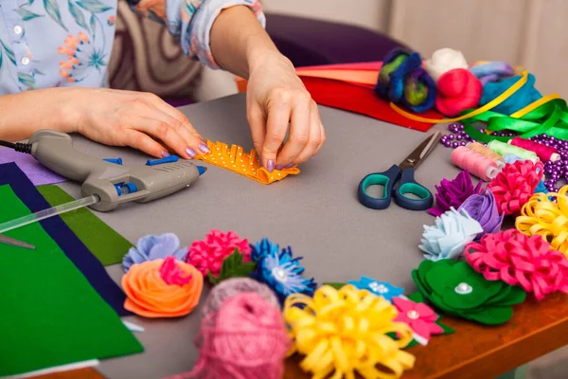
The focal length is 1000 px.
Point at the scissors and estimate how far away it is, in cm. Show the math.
Pixel: (402, 180)
Edges: (370, 207), (441, 135)
Apparent size = sqrt((441 - 370)^2 + (207 - 135)^2) = 101 px
Physical size ≈ 12.2 cm
Depth = focal length * physical size / apparent size = 1000 * 12.2 / 101 = 120.8 cm
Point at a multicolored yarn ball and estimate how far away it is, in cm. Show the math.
Pixel: (235, 290)
Edges: (207, 297), (269, 288)
Apparent size = sqrt((269 - 207)^2 + (297 - 288)^2) = 63 px
Physical size ≈ 5.5 cm
Depth = focal length * physical size / apparent size = 1000 * 5.5 / 63 = 87.3 cm
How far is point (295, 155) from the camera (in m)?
1.229
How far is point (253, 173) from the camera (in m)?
1.233
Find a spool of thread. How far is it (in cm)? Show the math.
Pixel: (537, 149)
Edges: (509, 139), (559, 157)
Apparent size = sqrt((559 - 509)^2 + (157 - 139)^2) = 53 px
Physical size ≈ 7.0 cm
Depth = focal length * physical size / apparent size = 1000 * 7.0 / 53 = 132.1 cm
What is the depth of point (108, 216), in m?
1.118
